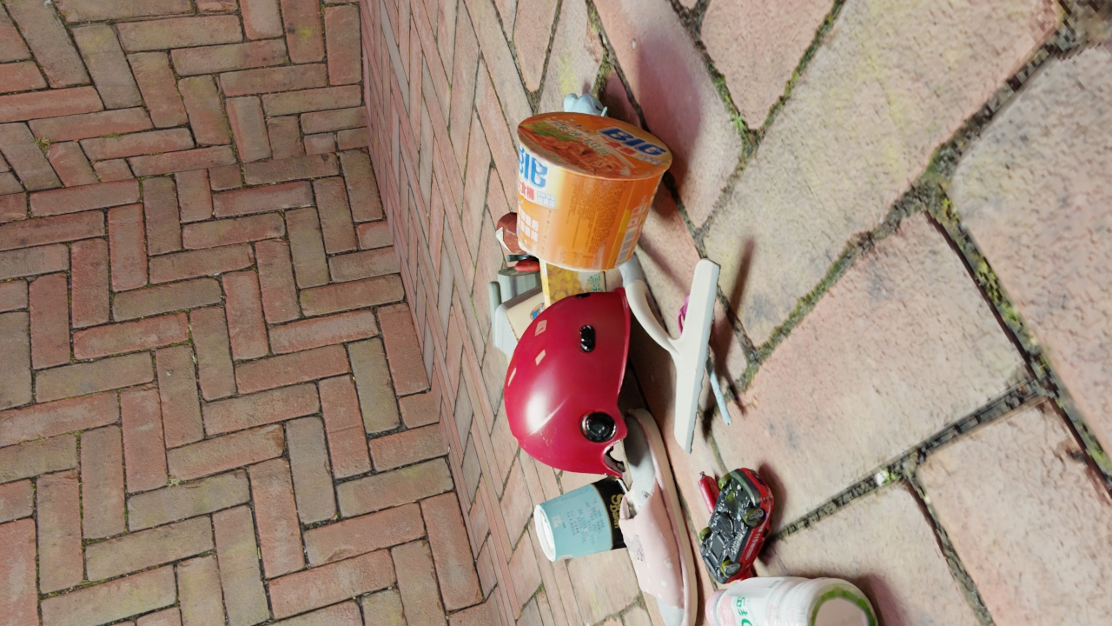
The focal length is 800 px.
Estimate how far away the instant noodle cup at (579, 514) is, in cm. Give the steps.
Edges: (533, 513), (624, 493)
True span ~ 12.9 cm
Span in the image = sqrt((624 - 533)**2 + (513 - 493)**2) = 93 px
Distance from the camera = focal length * true span / span in the image = 800 * 12.9 / 93 = 111.0 cm
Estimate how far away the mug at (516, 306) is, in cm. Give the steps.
Edges: (504, 267), (510, 358)
True span ~ 14.1 cm
Span in the image = sqrt((510 - 504)**2 + (358 - 267)**2) = 91 px
Distance from the camera = focal length * true span / span in the image = 800 * 14.1 / 91 = 124.0 cm
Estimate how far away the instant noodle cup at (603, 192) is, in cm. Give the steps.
Edges: (593, 114), (593, 272)
True span ~ 15.5 cm
Span in the image = 272 - 114 = 158 px
Distance from the camera = focal length * true span / span in the image = 800 * 15.5 / 158 = 78.5 cm
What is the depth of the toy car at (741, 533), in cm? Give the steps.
Edges: (738, 468), (738, 580)
True span ~ 10.4 cm
Span in the image = 580 - 468 = 112 px
Distance from the camera = focal length * true span / span in the image = 800 * 10.4 / 112 = 74.3 cm
